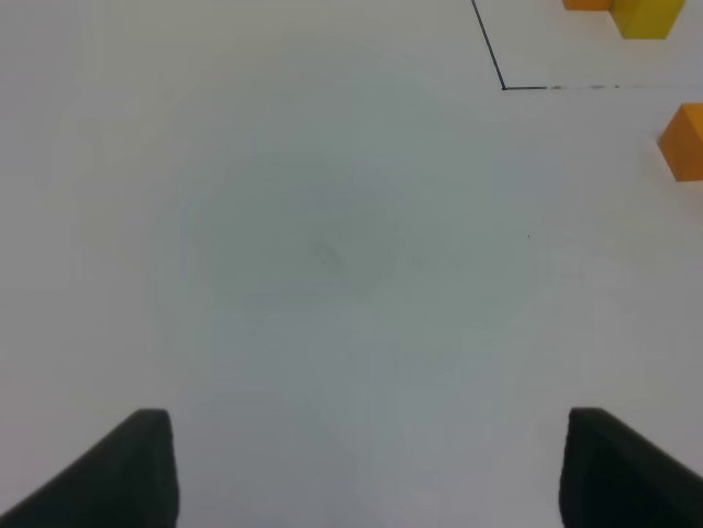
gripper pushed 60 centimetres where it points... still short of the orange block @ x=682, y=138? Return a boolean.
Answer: false
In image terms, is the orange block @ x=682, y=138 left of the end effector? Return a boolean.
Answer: false
